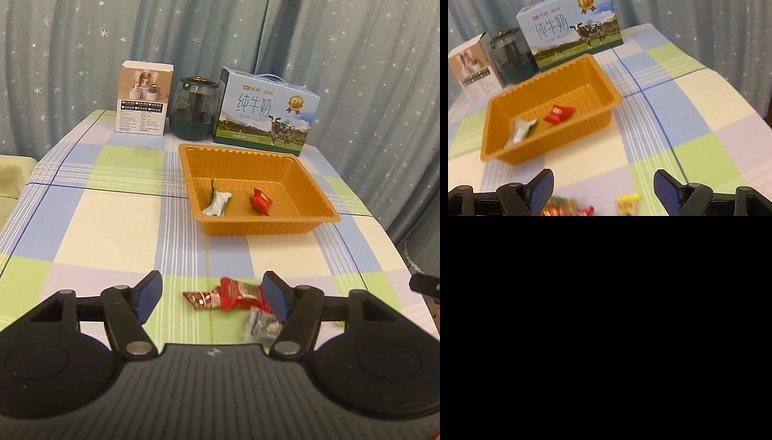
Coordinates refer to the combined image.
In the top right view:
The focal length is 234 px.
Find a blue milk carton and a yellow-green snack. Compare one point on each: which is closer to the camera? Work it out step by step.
Blue milk carton: at (570, 30), depth ≈ 64.2 cm
Yellow-green snack: at (628, 209), depth ≈ 28.7 cm
Depths: 28.7 < 64.2
Closer to the camera: yellow-green snack
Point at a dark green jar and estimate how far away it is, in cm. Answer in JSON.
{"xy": [513, 55], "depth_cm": 64.7}
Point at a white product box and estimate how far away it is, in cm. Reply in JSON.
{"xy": [475, 73], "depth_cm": 65.1}
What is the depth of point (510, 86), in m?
0.70
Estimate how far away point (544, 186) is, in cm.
11.2
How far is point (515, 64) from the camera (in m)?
0.66
